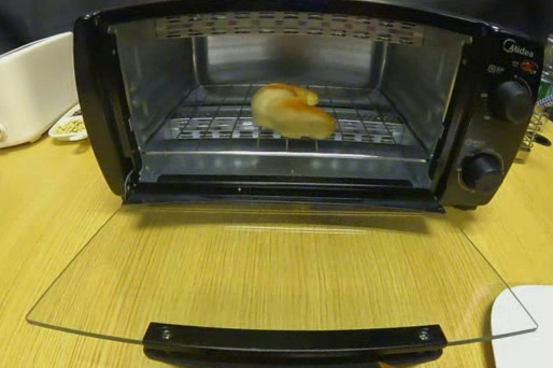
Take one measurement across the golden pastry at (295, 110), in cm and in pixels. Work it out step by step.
Real span ~ 6.3 cm
Edge pixels: (250, 109), (327, 112)
Span in the image = sqrt((327 - 250)**2 + (112 - 109)**2) = 77 px
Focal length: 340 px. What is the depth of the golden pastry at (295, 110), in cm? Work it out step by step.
Depth = focal length * real span / span in the image = 340 * 6.3 / 77 = 27.8 cm
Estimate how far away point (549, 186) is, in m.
0.338
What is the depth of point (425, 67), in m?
0.240
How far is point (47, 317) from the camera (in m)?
0.193
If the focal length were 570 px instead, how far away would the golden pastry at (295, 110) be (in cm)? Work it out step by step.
Depth = focal length * real span / span in the image = 570 * 6.3 / 77 = 46.6 cm
